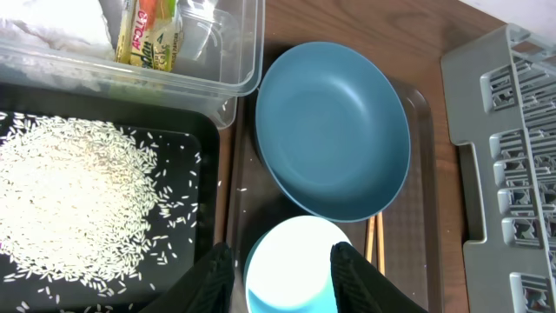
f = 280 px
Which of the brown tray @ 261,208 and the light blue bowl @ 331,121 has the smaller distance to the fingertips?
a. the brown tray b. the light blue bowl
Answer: a. the brown tray
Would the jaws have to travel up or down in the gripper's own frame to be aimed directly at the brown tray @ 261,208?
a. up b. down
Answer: b. down
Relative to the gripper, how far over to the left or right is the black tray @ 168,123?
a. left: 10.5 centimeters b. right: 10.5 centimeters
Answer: a. left: 10.5 centimeters
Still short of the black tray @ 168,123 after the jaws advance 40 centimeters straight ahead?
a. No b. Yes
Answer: a. No
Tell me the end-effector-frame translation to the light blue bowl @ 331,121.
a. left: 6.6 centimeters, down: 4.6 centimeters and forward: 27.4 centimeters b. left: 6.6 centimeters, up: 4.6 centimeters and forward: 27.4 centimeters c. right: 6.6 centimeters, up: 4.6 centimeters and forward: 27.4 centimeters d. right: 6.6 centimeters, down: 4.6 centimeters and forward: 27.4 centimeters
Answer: d. right: 6.6 centimeters, down: 4.6 centimeters and forward: 27.4 centimeters
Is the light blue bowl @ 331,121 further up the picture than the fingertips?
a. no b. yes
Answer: b. yes
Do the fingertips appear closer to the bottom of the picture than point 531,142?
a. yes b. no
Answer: a. yes
